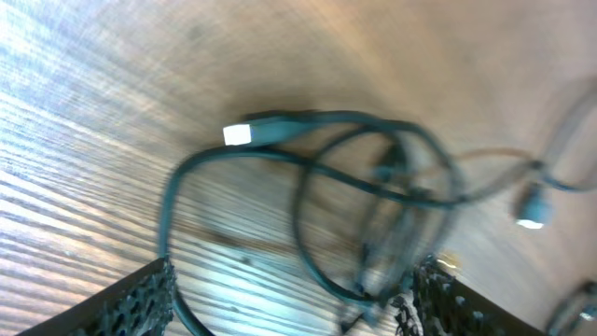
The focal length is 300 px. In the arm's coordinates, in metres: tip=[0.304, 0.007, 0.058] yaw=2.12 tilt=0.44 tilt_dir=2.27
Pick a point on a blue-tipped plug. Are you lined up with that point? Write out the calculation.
Blue-tipped plug: pixel (534, 210)
Where the gripper would land: (238, 185)
Gap right in the picture ~ 0.293 m
Gap up in the picture ~ -0.083 m
Picture right, in the arm's axes = (cos(yaw), sin(yaw)) = (cos(2.12), sin(2.12)) = (-0.522, 0.853)
Picture up, in the arm's axes = (-sin(yaw), cos(yaw)) = (-0.853, -0.522)
Move = gap right * picture right + gap up * picture up = 0.293 * (-0.522, 0.853) + (-0.083) * (-0.853, -0.522) = (-0.082, 0.293) m
Goal = tip + move = (0.304, 0.007) + (-0.082, 0.293) = (0.222, 0.300) m
Length of the move = sqrt((-0.082)**2 + 0.293**2) = 0.304 m
Lined up (within 0.02 m)? 0.304 >= 0.02, so no
